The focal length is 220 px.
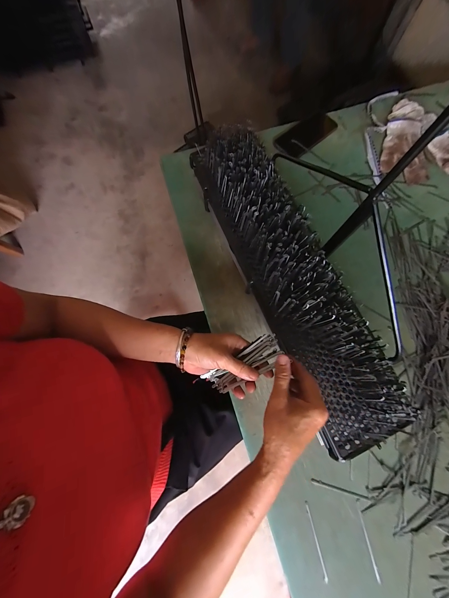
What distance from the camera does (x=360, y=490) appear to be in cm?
39.1

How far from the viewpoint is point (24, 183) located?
1.377m

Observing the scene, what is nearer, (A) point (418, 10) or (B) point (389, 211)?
(B) point (389, 211)

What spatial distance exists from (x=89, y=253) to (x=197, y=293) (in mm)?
609

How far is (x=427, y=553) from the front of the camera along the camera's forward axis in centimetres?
36.9

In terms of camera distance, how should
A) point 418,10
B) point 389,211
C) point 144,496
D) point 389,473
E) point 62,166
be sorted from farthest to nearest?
point 62,166
point 418,10
point 389,211
point 389,473
point 144,496

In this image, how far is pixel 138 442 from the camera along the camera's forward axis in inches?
11.11

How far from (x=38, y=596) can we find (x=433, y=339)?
62.9cm

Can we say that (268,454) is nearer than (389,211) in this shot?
Yes

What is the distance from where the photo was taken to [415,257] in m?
0.502

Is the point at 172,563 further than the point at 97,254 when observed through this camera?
No

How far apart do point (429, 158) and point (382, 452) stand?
2.256 feet

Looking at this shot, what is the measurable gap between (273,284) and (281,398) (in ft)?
0.604

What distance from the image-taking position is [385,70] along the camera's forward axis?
2.972ft

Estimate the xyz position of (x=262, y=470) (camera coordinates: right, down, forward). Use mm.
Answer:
(43, 195, 254)

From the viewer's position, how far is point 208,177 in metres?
0.457

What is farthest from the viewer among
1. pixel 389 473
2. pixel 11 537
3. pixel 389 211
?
pixel 389 211

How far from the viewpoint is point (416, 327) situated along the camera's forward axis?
1.518 feet

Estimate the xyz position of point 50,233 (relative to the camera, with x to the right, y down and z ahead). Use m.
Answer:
(-0.996, -0.376, 1.284)

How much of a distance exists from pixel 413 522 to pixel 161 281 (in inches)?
42.72

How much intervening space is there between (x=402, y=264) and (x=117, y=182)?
1.416 meters

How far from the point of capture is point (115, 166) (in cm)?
128.1

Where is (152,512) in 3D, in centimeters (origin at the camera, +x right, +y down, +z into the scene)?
(-12.1, 35.9, 37.8)
